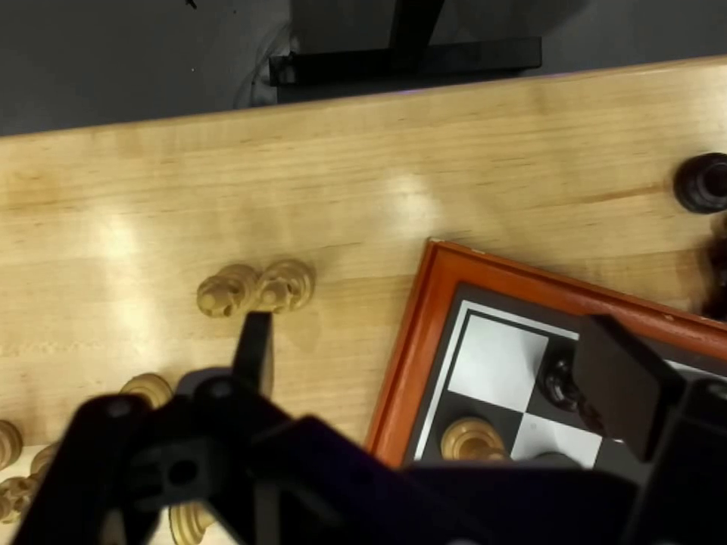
point (x=593, y=286) depth estimate: 290 millimetres.
the board located at (x=416, y=341) camera depth: 291 millimetres.
camera range to point (x=178, y=106): 1050 millimetres.
